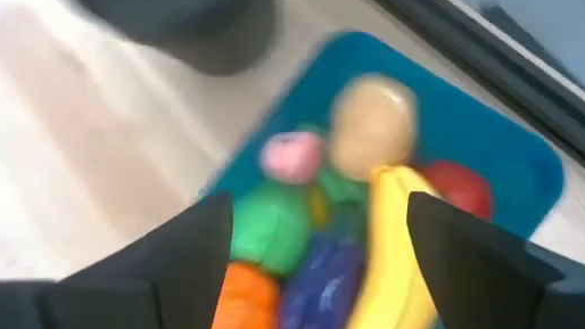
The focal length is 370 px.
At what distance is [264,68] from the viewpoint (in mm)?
259

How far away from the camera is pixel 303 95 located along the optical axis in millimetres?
195

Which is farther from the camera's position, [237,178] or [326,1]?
[326,1]

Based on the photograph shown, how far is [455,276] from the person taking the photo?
8.3 cm

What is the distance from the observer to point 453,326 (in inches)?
3.35

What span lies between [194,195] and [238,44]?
104 mm

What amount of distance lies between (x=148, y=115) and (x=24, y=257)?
0.437 ft

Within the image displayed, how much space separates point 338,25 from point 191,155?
0.450 ft

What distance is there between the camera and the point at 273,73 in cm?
25.7

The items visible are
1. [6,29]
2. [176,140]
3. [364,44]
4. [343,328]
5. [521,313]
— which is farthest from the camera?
[6,29]

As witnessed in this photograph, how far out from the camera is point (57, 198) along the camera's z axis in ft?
0.866

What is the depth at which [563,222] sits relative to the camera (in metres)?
0.214

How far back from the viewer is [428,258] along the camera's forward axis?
3.73 inches

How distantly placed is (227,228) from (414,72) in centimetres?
13.9

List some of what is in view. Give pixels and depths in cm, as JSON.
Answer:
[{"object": "banana", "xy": [397, 263], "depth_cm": 17.0}, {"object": "tupperware", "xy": [517, 172], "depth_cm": 17.7}]

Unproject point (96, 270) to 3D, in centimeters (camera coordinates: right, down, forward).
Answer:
(-3.3, 1.8, 6.2)

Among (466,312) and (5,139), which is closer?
(466,312)

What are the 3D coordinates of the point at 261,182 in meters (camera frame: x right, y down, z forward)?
(-0.017, 0.010, 0.201)
